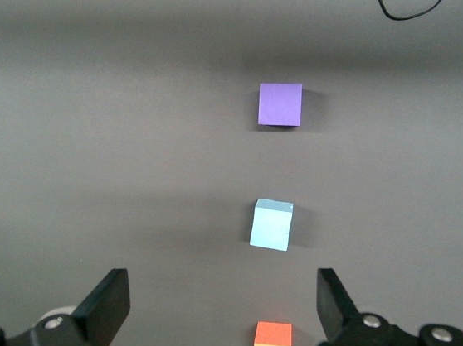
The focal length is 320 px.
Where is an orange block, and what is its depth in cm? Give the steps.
Position in the image: (272, 342)
Endpoints: (254, 342), (291, 343)
Size in pixels = √((291 − 254)² + (343 − 342)²) = 37 px
Real size ≈ 6.1 cm
Depth = focal length × real size / size in pixels = 320 × 6.1 / 37 = 52.8 cm
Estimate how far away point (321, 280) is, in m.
0.141
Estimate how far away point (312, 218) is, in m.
0.541
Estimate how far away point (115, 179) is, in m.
0.593
